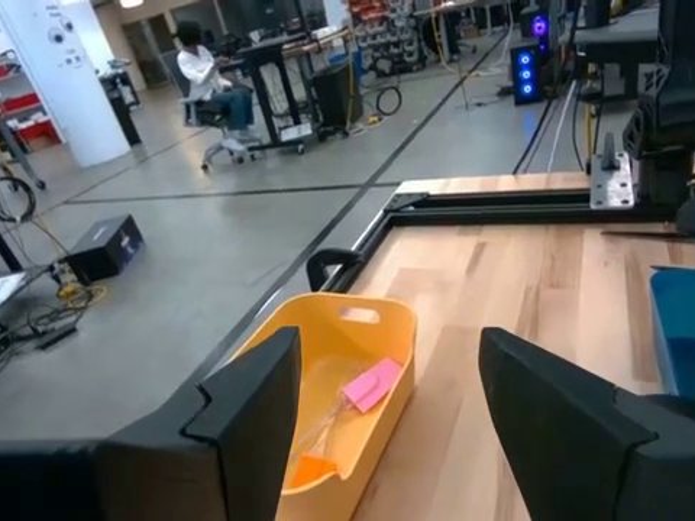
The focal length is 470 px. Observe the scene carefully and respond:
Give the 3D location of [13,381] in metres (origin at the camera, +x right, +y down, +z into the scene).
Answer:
(-1.579, 0.572, 2.194)

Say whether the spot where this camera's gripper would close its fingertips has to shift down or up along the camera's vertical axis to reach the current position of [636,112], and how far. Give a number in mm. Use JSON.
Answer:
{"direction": "up", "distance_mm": 193}

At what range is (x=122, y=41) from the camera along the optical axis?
5.69m

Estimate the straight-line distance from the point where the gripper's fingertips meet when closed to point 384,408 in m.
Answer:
0.27

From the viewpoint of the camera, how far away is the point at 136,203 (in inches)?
162.23

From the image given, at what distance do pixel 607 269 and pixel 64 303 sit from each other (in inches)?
118.72

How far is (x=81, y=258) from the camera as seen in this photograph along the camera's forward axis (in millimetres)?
2940

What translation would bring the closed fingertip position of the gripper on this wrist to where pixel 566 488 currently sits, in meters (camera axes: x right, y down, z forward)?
(0.023, 0.015, -0.038)

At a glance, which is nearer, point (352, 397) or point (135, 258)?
point (352, 397)

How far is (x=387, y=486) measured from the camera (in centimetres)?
35.2

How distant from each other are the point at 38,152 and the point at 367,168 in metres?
4.77

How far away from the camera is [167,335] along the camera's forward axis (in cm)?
225.0

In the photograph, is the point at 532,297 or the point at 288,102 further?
the point at 288,102

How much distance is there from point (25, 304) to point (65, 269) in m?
0.31

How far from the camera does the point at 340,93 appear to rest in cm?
446.2

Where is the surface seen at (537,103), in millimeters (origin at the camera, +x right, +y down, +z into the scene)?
(1629, -1345, 3999)

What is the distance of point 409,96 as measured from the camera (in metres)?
5.16

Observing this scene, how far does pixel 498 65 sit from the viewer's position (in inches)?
200.74

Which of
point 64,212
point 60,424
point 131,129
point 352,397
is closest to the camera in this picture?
point 352,397

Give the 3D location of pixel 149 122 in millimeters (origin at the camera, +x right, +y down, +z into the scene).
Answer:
(-2559, -1791, 6065)

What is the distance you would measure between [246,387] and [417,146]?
3820 mm

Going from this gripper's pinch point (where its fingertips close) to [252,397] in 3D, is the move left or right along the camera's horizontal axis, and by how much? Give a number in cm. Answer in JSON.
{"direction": "left", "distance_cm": 2.5}

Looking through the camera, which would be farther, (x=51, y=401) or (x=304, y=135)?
(x=304, y=135)

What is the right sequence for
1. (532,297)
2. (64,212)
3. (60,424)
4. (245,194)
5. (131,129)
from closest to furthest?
(532,297) < (60,424) < (245,194) < (64,212) < (131,129)

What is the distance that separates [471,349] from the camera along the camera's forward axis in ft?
1.51

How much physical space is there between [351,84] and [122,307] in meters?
3.15

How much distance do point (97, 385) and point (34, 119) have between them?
487.3cm
